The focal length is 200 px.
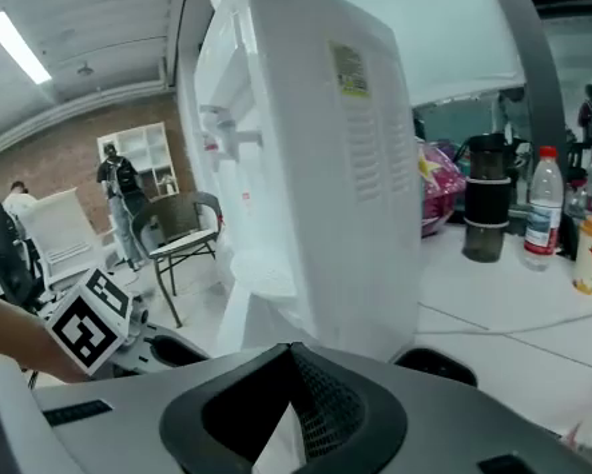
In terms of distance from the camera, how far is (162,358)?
0.203 meters

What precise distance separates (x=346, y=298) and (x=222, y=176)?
1.091ft

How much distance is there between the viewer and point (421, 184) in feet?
1.314

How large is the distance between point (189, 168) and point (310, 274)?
138.31 inches

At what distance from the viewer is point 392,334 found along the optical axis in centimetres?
35.8

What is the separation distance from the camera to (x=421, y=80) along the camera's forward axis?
514mm

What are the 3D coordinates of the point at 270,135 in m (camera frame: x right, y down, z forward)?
(-0.024, -0.098, 0.182)

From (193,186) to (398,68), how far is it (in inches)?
135.86

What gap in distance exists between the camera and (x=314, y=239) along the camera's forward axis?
0.712 ft

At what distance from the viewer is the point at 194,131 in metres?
2.100

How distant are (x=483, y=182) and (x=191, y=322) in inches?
51.34

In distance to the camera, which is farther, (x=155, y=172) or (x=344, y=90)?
(x=155, y=172)

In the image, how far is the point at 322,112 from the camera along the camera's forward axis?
0.198 meters

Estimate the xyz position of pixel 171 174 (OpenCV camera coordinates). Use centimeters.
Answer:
(-191.0, -97.3, 276.9)

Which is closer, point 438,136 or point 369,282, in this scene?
point 369,282

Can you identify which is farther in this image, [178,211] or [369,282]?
[178,211]

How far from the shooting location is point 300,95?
0.181 meters

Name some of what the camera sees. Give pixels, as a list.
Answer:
- water dispenser (326,168)
